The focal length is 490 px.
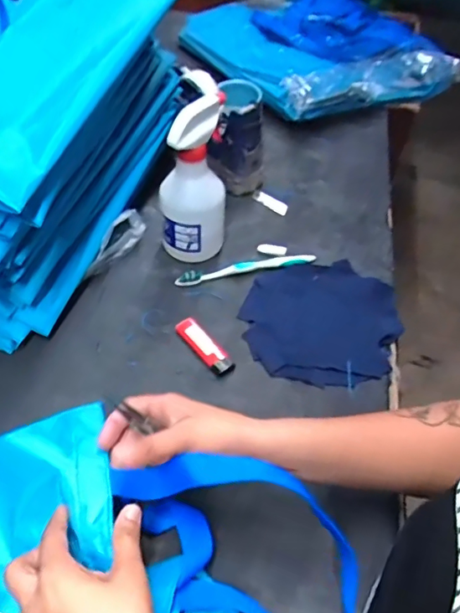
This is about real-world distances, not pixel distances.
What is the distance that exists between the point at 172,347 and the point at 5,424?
0.617 ft

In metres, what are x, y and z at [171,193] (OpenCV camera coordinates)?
(-0.068, -0.130, 0.566)

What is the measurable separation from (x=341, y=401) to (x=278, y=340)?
9.3cm

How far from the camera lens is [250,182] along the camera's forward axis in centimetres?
72.3

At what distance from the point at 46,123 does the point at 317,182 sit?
16.85 inches

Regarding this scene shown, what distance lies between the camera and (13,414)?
1.633 feet

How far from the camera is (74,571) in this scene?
0.297 metres

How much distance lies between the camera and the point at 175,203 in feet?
1.873

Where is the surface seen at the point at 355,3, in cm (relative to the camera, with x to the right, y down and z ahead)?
(25.4, -61.6, 102.0)

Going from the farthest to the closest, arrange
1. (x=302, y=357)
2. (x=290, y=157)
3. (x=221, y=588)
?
1. (x=290, y=157)
2. (x=302, y=357)
3. (x=221, y=588)

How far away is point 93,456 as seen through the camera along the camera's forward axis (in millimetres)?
406

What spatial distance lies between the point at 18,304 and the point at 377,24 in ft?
2.871

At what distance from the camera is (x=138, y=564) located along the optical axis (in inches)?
12.38

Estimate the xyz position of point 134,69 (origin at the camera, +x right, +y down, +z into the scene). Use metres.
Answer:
(-0.123, -0.303, 0.630)

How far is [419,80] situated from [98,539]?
0.908m

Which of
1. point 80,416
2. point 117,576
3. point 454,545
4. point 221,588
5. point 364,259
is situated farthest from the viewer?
point 364,259

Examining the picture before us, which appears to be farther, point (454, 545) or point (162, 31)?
point (162, 31)

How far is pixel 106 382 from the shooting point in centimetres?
51.3

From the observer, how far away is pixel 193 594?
370mm

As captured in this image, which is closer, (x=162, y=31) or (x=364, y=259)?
(x=364, y=259)

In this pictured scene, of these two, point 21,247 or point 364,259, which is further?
point 364,259

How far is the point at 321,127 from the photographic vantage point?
2.732 feet

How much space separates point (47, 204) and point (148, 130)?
0.946ft
